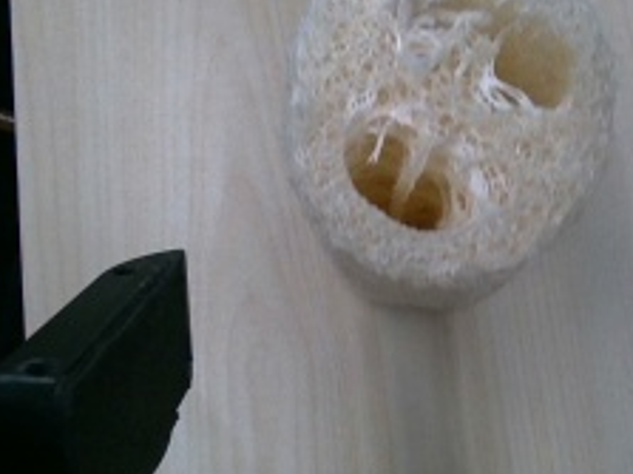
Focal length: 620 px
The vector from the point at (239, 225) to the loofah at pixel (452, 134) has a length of 10 centimetres.
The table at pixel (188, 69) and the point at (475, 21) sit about 12 centimetres from each other.
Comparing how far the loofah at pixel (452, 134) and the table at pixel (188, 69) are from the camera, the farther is the table.
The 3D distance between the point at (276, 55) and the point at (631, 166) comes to 11 centimetres.
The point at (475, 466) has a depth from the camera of 17 centimetres.
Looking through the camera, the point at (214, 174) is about 19 centimetres away.
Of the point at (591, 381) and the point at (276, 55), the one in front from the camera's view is the point at (591, 381).
